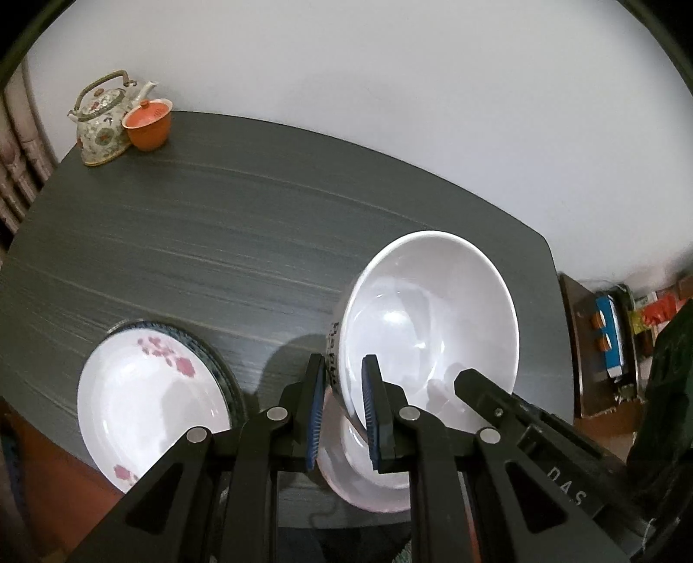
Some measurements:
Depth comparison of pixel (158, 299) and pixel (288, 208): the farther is pixel (288, 208).
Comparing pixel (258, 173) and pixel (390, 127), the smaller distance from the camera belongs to pixel (258, 173).
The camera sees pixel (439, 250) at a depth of 13.1 cm.
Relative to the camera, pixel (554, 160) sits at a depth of 35.5 cm.
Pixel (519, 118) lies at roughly 30.7 cm from the camera.
